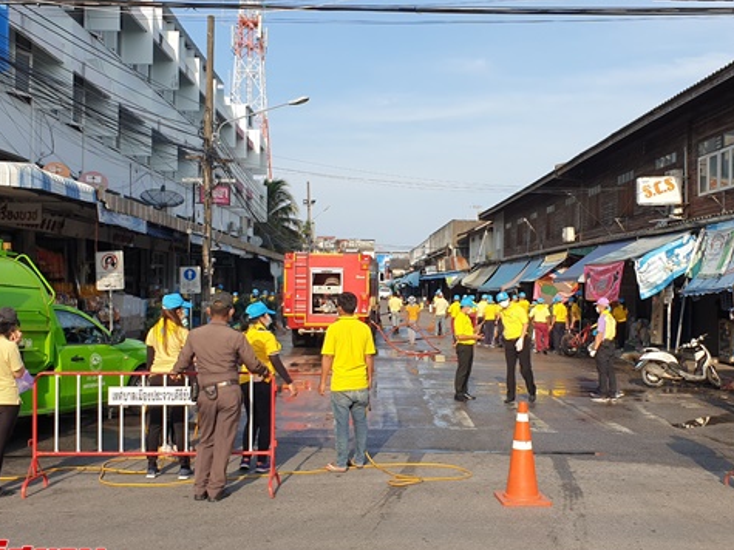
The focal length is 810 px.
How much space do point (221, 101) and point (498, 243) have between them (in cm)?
1829

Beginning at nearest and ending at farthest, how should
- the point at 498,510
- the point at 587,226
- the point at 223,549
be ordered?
1. the point at 223,549
2. the point at 498,510
3. the point at 587,226

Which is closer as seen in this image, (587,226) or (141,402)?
(141,402)

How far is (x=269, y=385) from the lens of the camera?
7.95 meters

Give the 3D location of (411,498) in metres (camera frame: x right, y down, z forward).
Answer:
(0.39, 1.97, 7.06)

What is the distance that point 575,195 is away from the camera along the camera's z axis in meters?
30.6

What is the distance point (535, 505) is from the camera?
22.2ft

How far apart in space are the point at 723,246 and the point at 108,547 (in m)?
15.2

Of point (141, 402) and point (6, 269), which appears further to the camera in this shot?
point (6, 269)

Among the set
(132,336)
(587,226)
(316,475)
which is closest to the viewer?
(316,475)

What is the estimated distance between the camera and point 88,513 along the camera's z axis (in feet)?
21.5

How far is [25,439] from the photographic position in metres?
10.1

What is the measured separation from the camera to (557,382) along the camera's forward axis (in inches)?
670

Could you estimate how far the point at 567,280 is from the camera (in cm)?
2446

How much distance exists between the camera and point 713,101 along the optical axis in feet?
66.5

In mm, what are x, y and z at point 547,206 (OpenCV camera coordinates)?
(7805, -2962, 34722)

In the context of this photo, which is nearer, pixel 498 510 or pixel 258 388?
pixel 498 510

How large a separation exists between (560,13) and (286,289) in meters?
14.8

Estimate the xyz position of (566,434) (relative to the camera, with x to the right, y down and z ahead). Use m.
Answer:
(2.62, 2.10, 10.51)

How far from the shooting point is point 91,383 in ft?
35.2

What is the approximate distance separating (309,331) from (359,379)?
16.1m

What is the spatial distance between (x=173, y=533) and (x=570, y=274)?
20414 millimetres

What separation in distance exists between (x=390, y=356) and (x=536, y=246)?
14.6m
